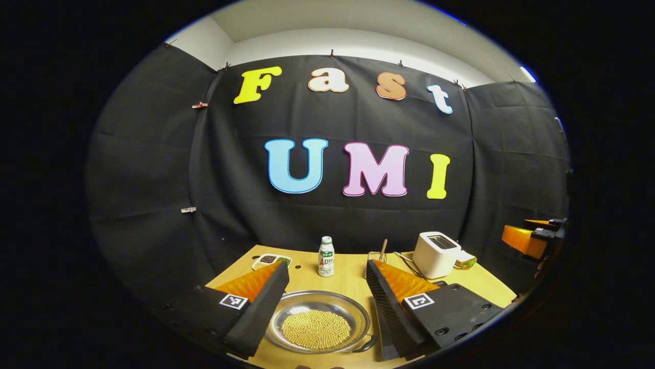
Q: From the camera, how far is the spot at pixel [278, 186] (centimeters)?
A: about 85.2 cm
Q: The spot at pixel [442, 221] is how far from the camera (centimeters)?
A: about 84.4 cm
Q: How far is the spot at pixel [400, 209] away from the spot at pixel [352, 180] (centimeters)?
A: about 34.1 cm
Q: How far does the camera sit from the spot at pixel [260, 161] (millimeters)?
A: about 837 mm
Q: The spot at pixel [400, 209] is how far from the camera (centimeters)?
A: about 85.8 cm
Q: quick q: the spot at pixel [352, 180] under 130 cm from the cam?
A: yes
